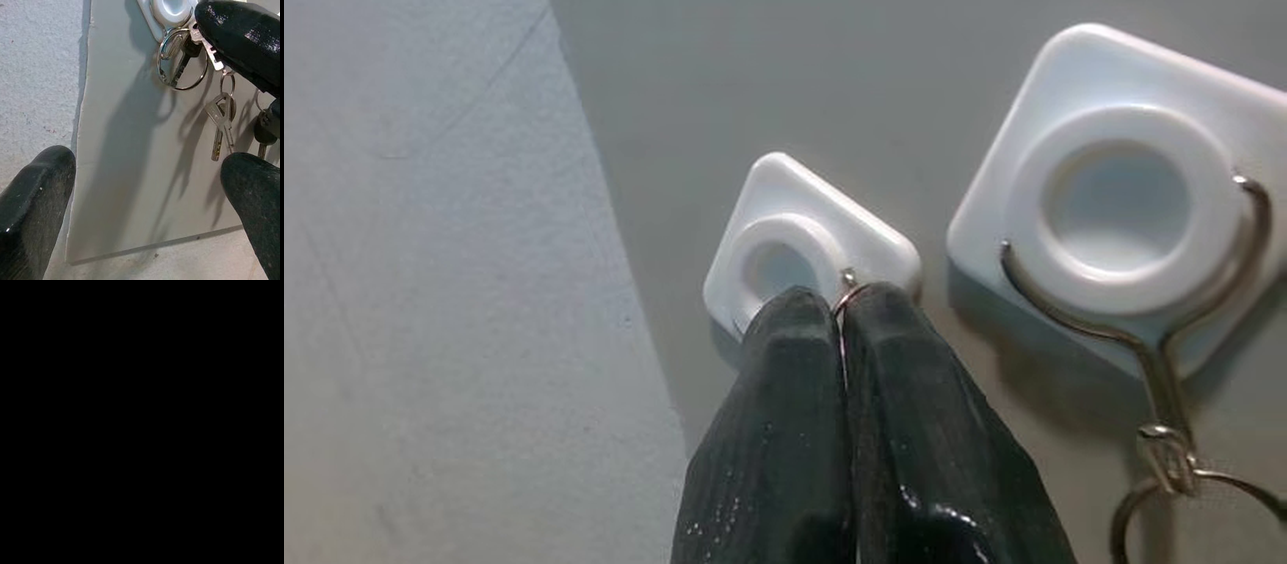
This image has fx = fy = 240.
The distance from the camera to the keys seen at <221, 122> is 7.8 in.
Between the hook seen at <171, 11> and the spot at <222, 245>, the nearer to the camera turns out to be the hook seen at <171, 11>.
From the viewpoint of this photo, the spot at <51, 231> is 2.8 in away.
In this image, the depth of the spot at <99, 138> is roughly 6.4 in.
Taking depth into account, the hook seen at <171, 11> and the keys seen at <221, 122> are 3.7 in apart.
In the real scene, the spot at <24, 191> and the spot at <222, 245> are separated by 10.8 in, point to point.
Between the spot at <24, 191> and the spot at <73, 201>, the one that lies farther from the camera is the spot at <73, 201>.
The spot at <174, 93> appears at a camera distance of 7.1 in.
